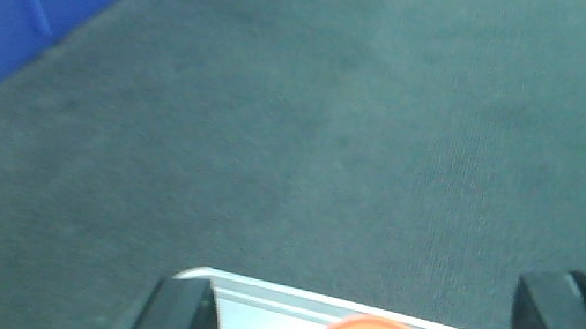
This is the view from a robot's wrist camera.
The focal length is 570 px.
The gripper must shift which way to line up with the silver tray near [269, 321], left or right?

Hmm, left.

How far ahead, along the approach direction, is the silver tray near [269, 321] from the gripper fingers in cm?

Close to 14.1 cm.

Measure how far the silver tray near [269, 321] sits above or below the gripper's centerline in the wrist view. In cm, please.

Should be 11.3 cm down.

